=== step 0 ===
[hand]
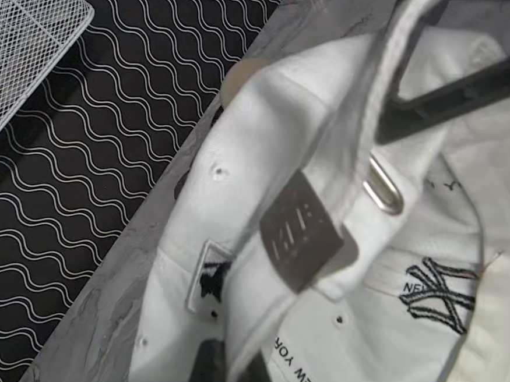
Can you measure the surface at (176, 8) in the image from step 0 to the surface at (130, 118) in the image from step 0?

Approximately 203 mm

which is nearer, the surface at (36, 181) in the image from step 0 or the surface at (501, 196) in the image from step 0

The surface at (501, 196) in the image from step 0

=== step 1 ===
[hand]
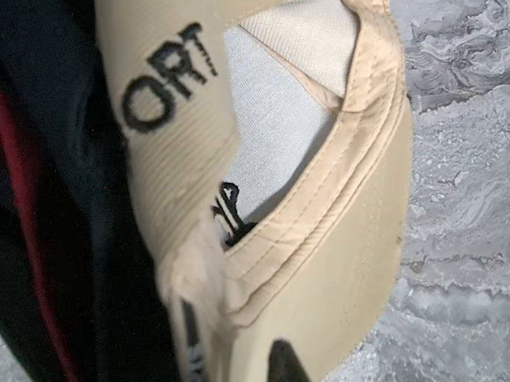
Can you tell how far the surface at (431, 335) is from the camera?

Approximately 250 mm

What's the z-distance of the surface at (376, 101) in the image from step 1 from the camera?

Approximately 205 mm

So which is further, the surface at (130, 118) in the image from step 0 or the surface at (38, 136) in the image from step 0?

The surface at (130, 118) in the image from step 0

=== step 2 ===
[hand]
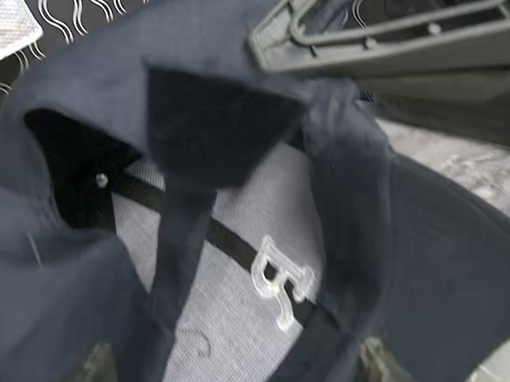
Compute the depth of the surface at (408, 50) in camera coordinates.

Approximately 102 mm

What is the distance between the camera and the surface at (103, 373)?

Approximately 98 mm

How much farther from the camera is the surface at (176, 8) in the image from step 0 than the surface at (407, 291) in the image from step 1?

407 mm

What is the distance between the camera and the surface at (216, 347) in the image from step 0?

Approximately 94 mm

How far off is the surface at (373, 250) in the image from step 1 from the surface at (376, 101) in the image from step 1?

Approximately 73 mm

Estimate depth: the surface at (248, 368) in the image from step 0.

Approximately 87 mm

